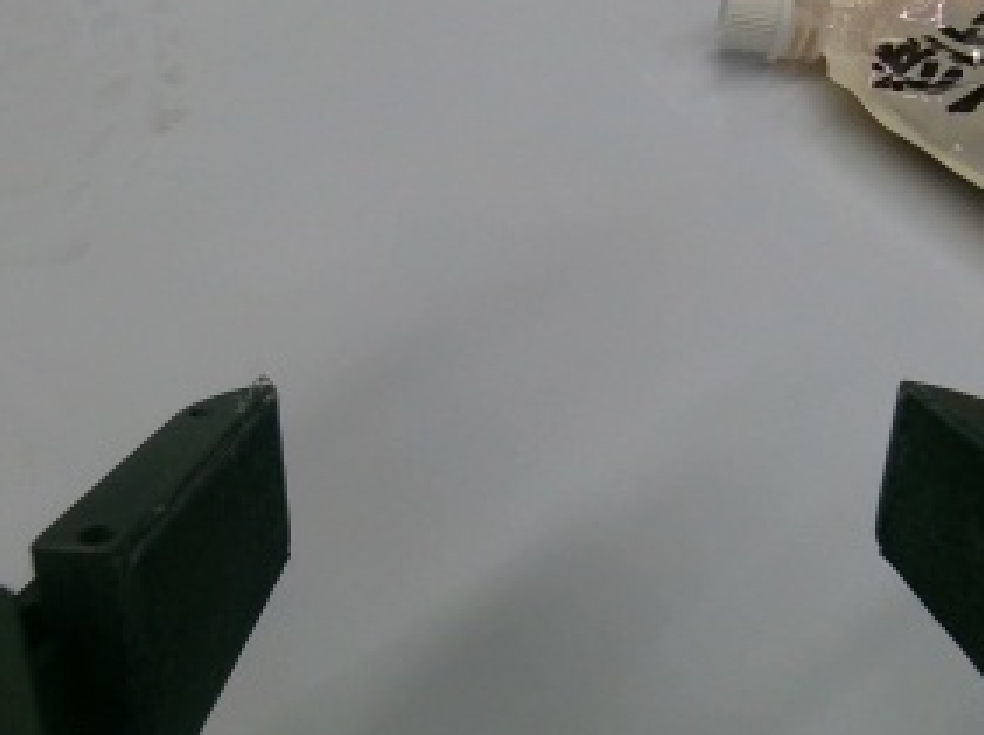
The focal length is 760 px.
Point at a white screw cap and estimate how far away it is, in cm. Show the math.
Pixel: (754, 15)
Opposite edges: (719, 19), (793, 19)
Apparent size = 793 - 719 = 74 px
Actual size ~ 1.9 cm
Distance = focal length * actual size / apparent size = 760 * 1.9 / 74 = 19.5 cm
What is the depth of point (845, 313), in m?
0.165
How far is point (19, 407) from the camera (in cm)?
18.1
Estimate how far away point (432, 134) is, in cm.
21.5
